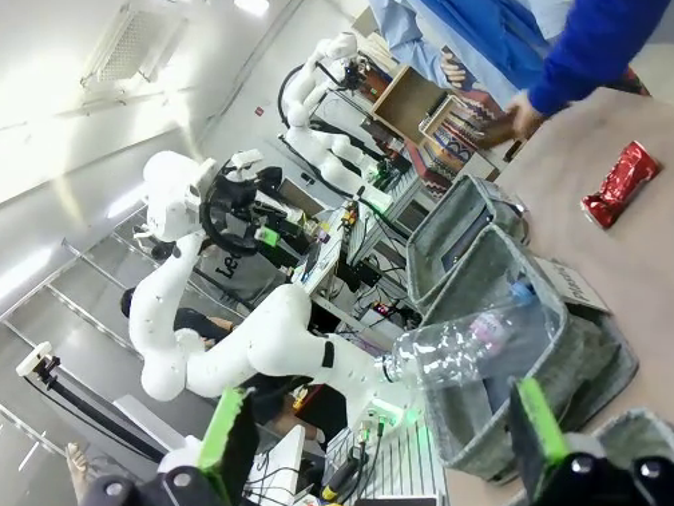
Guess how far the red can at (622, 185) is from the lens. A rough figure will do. Approximately 22 inches
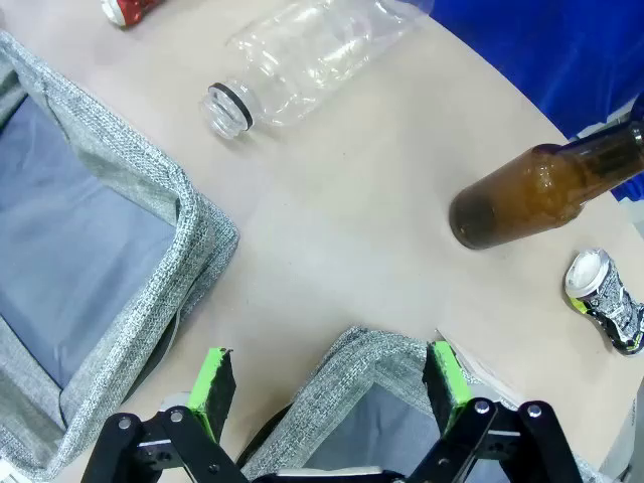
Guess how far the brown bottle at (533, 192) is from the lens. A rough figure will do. Approximately 8 inches
